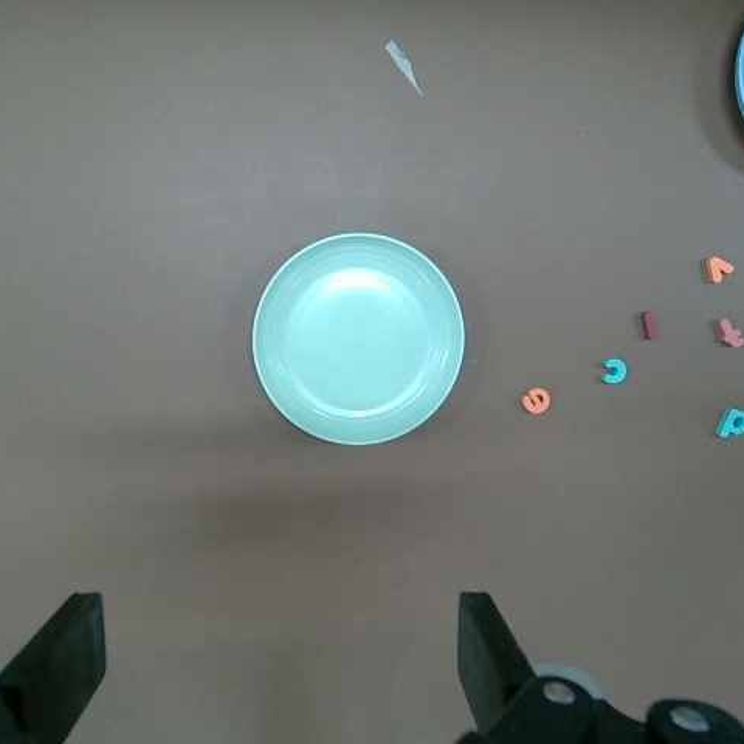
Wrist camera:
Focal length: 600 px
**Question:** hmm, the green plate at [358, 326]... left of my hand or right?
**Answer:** right

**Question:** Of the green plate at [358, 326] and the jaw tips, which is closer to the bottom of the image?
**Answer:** the jaw tips

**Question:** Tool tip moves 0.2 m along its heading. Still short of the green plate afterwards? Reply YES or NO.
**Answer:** YES

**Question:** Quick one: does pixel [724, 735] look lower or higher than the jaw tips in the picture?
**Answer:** lower

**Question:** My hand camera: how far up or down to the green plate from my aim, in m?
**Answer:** up 0.076 m

